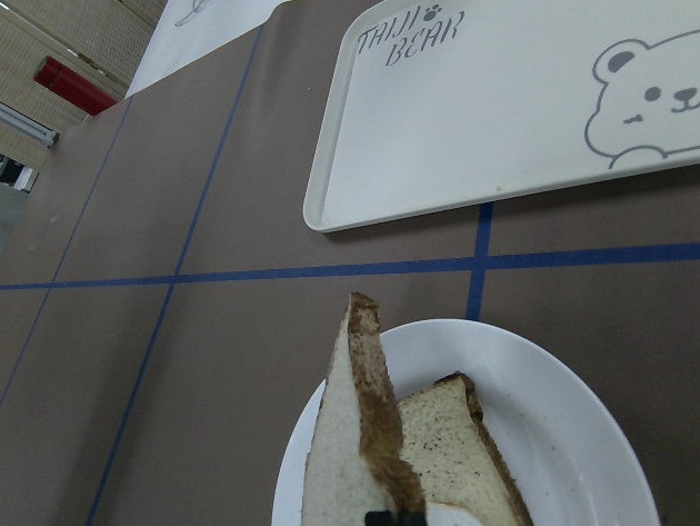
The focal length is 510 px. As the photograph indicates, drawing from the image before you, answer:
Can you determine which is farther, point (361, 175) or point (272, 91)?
point (272, 91)

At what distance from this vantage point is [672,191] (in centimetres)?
28.2

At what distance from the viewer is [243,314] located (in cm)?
49.0

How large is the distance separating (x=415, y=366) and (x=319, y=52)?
0.438 meters

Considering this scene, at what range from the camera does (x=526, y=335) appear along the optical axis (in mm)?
302

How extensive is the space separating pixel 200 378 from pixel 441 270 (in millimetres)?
267

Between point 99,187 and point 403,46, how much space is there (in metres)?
0.644

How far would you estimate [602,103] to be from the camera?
329 mm

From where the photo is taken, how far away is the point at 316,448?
0.158m

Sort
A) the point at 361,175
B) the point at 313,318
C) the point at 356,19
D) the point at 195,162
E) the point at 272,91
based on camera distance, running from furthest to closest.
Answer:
the point at 195,162
the point at 272,91
the point at 356,19
the point at 361,175
the point at 313,318

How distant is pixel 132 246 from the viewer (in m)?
0.713

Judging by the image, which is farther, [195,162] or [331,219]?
[195,162]

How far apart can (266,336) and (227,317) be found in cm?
6.9

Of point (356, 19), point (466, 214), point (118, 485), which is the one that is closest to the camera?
point (466, 214)

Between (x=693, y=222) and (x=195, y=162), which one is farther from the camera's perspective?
(x=195, y=162)

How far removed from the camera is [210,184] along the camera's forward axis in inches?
25.32

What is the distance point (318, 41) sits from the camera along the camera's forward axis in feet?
2.034

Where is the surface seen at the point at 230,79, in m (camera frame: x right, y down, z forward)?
(-0.172, -0.265, 0.739)

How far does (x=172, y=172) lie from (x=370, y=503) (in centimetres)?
67.6

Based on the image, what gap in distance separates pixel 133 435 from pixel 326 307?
10.49 inches

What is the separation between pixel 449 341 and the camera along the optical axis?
0.294 m

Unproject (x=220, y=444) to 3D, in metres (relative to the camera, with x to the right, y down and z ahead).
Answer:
(-0.110, 0.154, 0.436)

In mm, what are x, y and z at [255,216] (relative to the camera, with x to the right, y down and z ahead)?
(-102, -50, 549)
